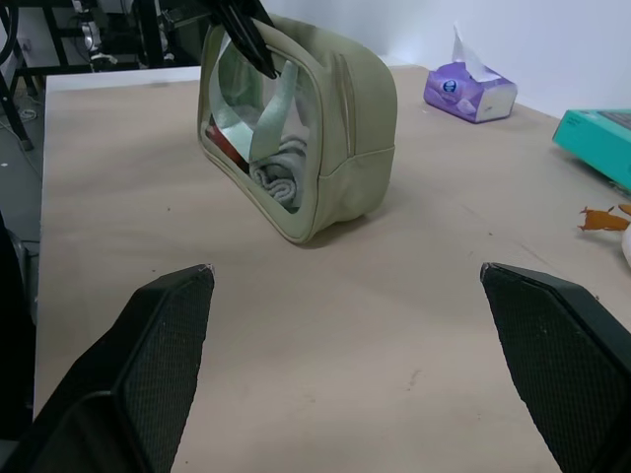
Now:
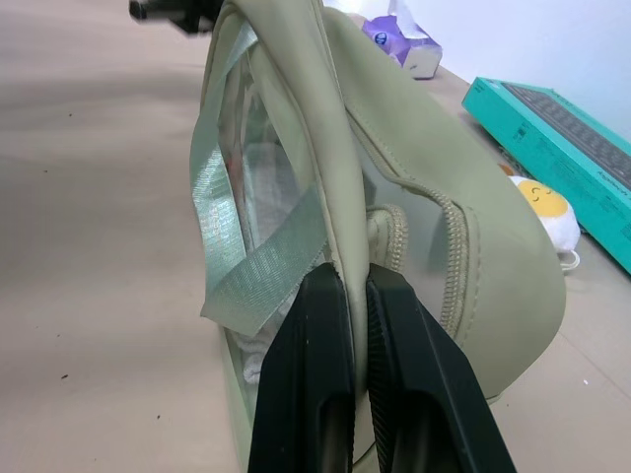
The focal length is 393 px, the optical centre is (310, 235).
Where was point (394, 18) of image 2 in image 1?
[462, 64]
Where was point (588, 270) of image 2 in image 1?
out of view
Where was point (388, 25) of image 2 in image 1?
[456, 71]
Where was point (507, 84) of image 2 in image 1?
[605, 112]
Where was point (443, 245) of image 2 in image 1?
moved
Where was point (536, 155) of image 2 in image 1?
out of view
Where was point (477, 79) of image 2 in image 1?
[568, 112]
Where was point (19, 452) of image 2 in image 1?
out of view
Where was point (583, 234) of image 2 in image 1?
out of view
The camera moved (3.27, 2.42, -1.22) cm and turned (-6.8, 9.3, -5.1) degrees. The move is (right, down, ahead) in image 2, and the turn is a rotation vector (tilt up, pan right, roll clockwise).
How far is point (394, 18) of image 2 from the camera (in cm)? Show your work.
In image 1: (462, 64)
Lens distortion: small
Corrected for the turn = (462, 64) rotated by (6.8, -9.3, 5.1) degrees = (415, 28)
Parallax in x = 415 − 394 = 21 px
Pixels from centre = 415 − 310 = 105 px
Depth = (focal length × move right − pixels from centre × move ahead) / parallax = (393 × 3.27 − 105 × (-1.22)) / 21 = (1285.11 − (-128.1)) / 21 = 1413.21 / 21 = 67.3 cm
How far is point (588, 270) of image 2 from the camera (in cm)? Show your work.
In image 1: out of view, so can't triangulate
Estimated depth ≈ 35.2 cm
